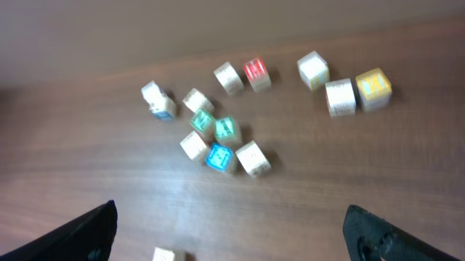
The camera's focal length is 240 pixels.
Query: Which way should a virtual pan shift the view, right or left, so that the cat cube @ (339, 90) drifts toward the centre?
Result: right
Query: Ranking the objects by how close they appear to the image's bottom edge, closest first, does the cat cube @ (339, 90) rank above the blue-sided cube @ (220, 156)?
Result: no
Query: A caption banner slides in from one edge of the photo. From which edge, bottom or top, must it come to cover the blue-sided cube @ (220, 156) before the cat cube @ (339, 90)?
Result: bottom
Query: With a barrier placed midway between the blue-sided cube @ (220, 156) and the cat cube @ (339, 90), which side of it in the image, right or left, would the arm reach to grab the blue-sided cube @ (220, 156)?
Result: left
